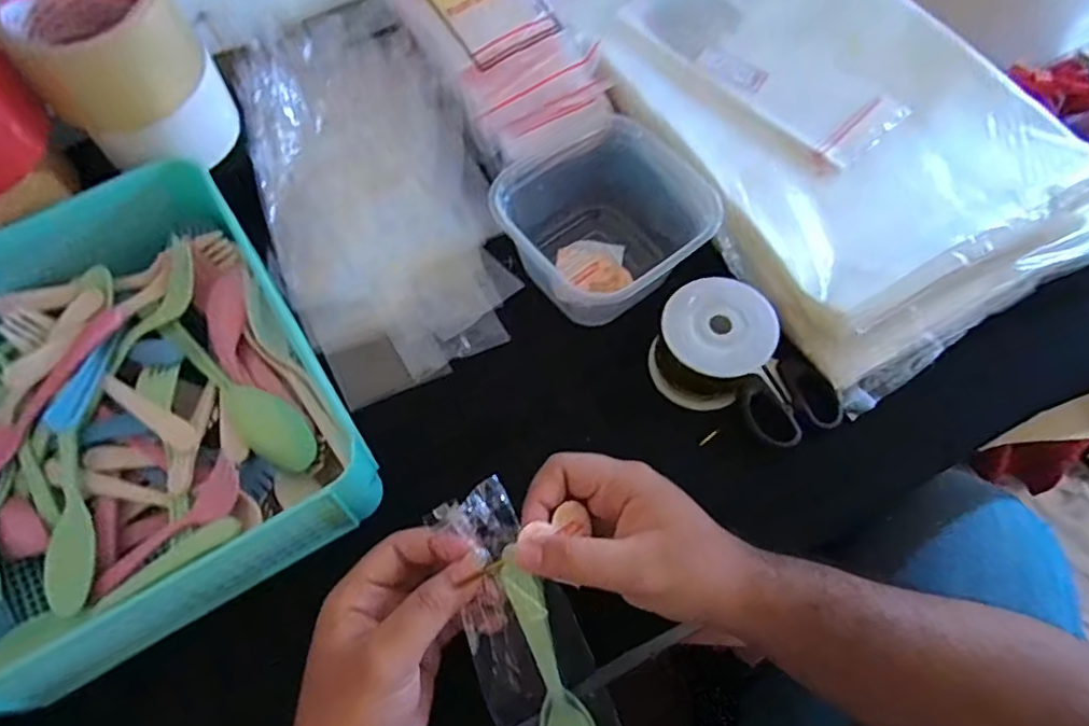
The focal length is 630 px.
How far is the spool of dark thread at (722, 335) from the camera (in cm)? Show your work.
Opposite edges: (714, 276), (714, 410)
Physical size ≈ 8.4 cm
Size in pixels = 410 - 276 = 134 px
Depth = focal length * physical size / size in pixels = 630 * 8.4 / 134 = 39.5 cm
